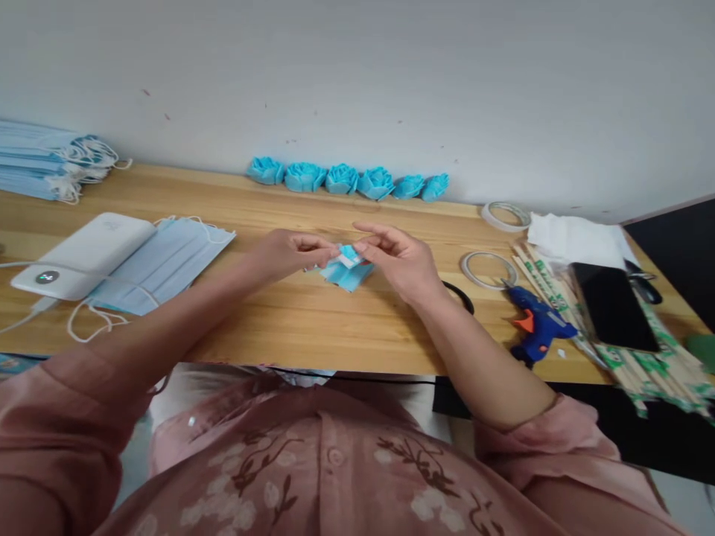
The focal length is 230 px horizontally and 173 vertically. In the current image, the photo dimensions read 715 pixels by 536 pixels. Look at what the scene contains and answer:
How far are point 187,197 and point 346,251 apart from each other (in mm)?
296

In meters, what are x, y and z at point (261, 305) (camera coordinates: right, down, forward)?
(-0.122, 0.064, 0.286)

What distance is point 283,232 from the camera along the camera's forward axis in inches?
9.43

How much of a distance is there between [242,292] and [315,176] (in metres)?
0.300

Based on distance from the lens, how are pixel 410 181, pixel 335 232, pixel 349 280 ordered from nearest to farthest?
pixel 349 280, pixel 335 232, pixel 410 181

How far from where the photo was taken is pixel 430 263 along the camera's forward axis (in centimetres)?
26.0

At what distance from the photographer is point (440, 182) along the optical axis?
42.5 centimetres

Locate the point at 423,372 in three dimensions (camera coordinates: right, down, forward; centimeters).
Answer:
(7.7, 16.4, 29.0)

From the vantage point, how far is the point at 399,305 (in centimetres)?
32.8

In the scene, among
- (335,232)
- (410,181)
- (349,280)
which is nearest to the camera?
(349,280)

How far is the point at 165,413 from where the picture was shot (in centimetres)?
33.8

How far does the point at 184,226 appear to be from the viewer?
305 millimetres

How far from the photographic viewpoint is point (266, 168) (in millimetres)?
364

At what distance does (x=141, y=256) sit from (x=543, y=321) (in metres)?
0.540

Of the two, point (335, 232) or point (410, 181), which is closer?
point (335, 232)

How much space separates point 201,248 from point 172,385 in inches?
12.20

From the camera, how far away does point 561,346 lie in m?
0.356

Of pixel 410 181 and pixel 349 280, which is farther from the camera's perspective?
pixel 410 181

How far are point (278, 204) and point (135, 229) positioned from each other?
0.202 m

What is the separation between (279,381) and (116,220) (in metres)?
0.433

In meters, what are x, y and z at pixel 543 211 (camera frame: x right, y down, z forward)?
(0.375, -0.154, 0.525)

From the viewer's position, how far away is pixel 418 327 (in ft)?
1.035
